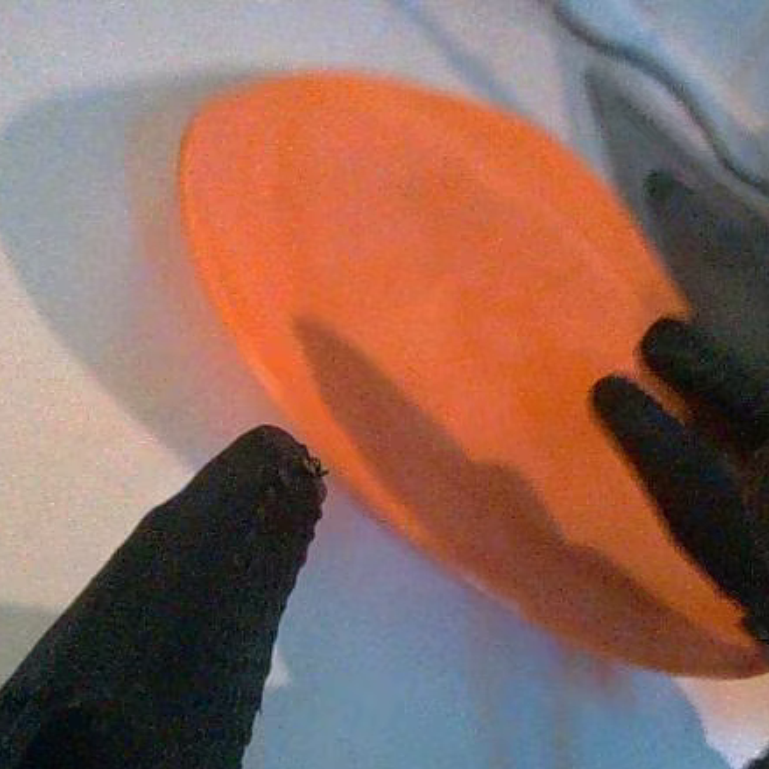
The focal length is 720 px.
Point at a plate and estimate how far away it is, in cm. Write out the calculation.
Location: (426, 300)
Opposite edges: (289, 78), (710, 677)
Apparent size = √((710 − 289)² + (677 − 78)²) = 732 px
Actual size ≈ 21.1 cm
Distance from the camera = focal length × actual size ÷ apparent size = 720 × 21.1 ÷ 732 = 20.8 cm
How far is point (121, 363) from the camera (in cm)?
14.7
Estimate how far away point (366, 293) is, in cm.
20.0
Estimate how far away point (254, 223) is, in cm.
17.8
